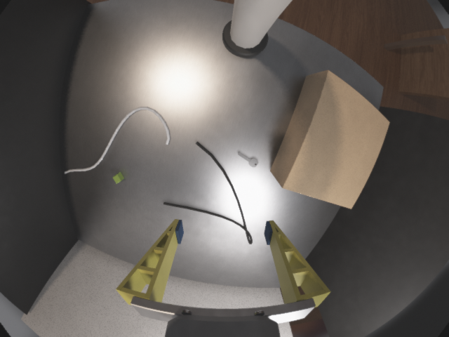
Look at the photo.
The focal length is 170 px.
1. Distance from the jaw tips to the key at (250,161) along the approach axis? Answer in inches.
The key at (250,161): 9.1 inches.
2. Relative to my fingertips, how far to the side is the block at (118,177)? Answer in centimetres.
Just about 25.5 centimetres left.
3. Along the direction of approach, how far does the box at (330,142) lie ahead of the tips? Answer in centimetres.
That'd be 15.1 centimetres.
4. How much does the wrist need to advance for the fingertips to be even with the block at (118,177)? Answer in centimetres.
About 20.7 centimetres along the axis.
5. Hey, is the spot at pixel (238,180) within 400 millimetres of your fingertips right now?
yes
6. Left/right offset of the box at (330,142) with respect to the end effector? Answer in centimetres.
My estimate is 19.1 centimetres right.
